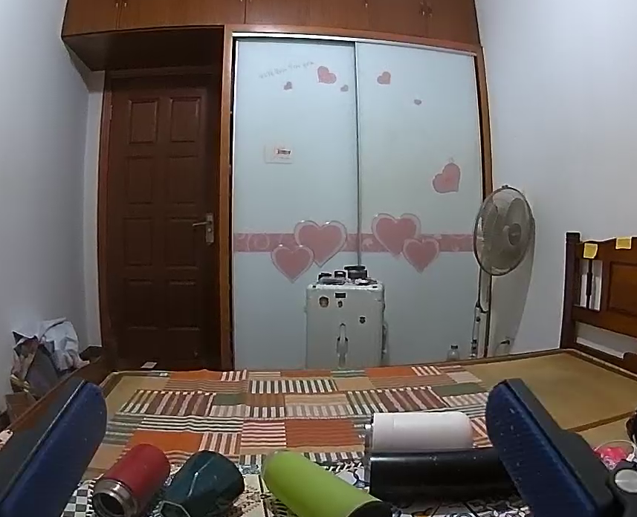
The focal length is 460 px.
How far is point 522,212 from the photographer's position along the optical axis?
2068 millimetres

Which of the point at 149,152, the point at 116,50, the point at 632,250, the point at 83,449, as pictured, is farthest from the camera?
the point at 149,152

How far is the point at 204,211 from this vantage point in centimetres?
296.5

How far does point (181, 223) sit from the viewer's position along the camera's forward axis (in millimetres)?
2952

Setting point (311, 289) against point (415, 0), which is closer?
point (311, 289)

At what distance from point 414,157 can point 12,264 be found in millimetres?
2196

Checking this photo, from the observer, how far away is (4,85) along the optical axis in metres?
1.596

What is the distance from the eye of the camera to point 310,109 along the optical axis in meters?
2.442

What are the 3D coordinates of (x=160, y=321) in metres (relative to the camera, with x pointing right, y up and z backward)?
(-1.066, -0.430, -2.959)

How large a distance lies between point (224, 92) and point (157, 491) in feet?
7.371

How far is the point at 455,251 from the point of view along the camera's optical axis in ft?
8.442

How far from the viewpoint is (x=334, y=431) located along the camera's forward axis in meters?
1.123

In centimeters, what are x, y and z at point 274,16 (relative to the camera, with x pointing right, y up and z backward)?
(-23.7, 137.7, -233.8)

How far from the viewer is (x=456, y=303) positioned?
257.8 cm

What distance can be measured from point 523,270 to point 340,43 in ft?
5.334

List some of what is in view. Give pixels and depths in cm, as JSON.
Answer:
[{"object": "dark teal cup", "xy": [201, 489], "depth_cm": 41.9}, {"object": "black flask", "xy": [437, 475], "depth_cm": 46.4}, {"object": "patchwork cover", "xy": [296, 404], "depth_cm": 131.4}, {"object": "fan", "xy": [503, 233], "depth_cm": 204.7}, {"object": "red cup", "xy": [132, 480], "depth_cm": 42.9}, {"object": "lime green bottle", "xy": [325, 502], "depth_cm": 40.2}]

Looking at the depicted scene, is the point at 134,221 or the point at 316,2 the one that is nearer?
the point at 316,2

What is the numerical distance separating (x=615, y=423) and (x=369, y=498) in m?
1.017
